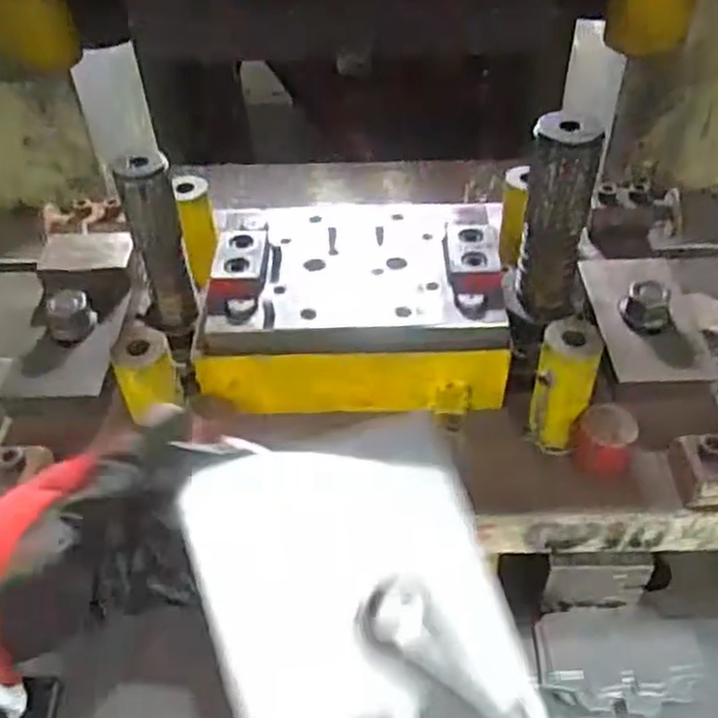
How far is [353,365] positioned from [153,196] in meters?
0.191

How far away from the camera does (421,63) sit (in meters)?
2.286

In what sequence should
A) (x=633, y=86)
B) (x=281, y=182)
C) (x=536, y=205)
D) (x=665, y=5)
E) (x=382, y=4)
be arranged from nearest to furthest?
1. (x=665, y=5)
2. (x=536, y=205)
3. (x=633, y=86)
4. (x=281, y=182)
5. (x=382, y=4)

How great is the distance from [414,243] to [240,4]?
1778 millimetres

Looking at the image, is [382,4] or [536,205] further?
[382,4]

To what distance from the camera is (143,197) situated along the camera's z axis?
54.4 centimetres

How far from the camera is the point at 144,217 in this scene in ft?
1.821

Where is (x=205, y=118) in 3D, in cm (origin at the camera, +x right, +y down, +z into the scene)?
(-41.6, -65.0, 207.1)

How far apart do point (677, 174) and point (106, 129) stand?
776 millimetres

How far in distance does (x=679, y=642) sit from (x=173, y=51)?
1.814 meters

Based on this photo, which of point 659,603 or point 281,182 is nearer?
point 659,603

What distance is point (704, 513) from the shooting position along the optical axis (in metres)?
0.541

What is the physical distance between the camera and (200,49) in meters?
2.008

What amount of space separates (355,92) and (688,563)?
2040mm

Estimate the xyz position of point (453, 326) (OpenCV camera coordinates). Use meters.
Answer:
(0.069, -0.024, 0.562)

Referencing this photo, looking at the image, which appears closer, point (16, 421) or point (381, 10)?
point (16, 421)

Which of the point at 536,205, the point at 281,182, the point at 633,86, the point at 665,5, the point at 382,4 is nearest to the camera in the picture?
the point at 665,5

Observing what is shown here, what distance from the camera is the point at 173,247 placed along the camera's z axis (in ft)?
1.935

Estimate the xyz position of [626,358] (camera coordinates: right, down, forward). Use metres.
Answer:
(0.216, 0.000, 0.617)

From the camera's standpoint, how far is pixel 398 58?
7.546 feet

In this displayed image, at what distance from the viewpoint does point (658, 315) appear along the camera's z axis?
0.632m

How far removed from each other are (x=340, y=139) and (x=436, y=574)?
7.457ft

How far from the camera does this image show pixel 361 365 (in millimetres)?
590
